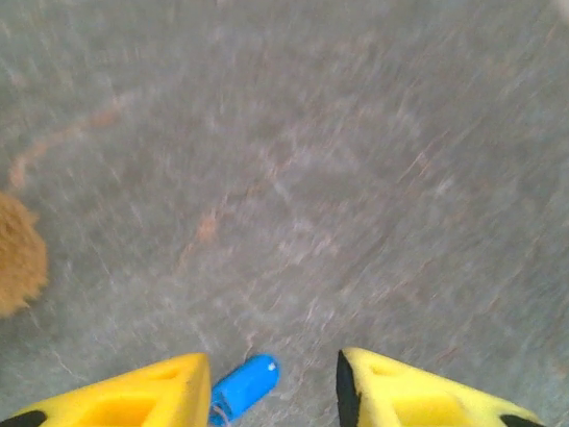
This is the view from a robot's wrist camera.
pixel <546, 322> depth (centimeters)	32.9
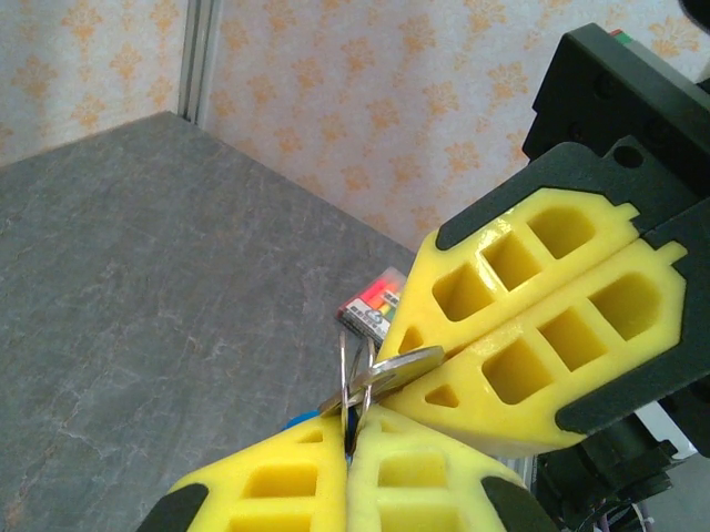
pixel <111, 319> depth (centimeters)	45.0
